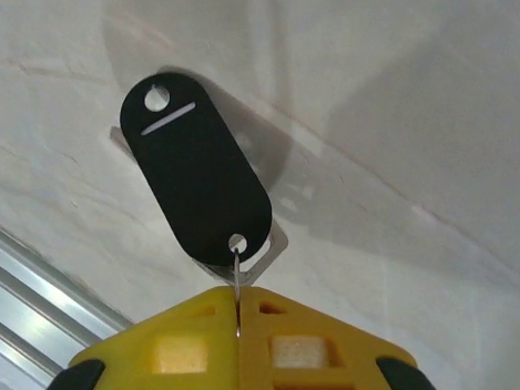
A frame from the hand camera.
the key at (197,172) how wide
Use mm. Roughly is fine. Reply in plain English.
Answer: The key at (197,172): about 22 millimeters.
Need to know how long the key at (197,172) is before moving on. Use mm. Roughly is fine. Reply in plain English.
Answer: Roughly 49 millimeters.
